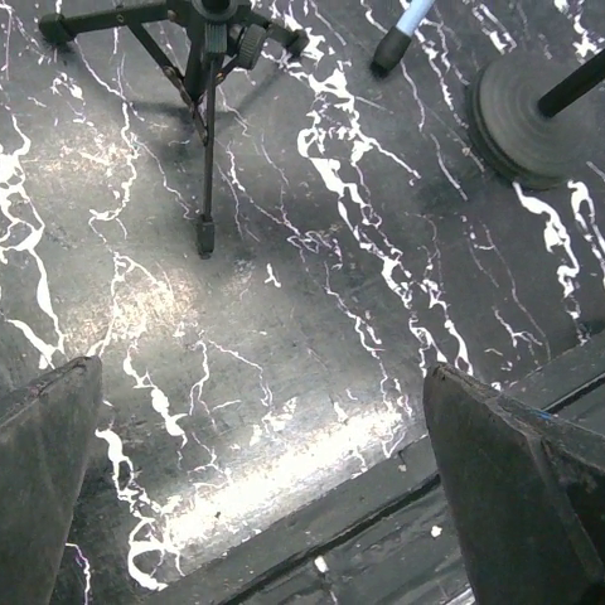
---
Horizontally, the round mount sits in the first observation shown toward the right.
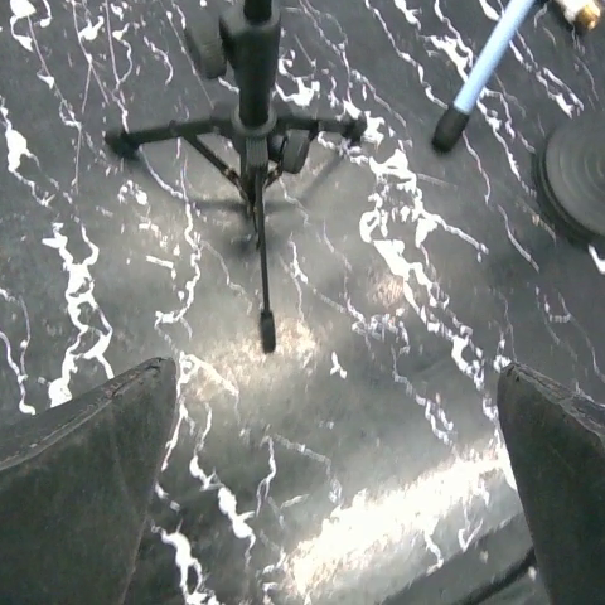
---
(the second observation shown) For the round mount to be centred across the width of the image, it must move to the left.
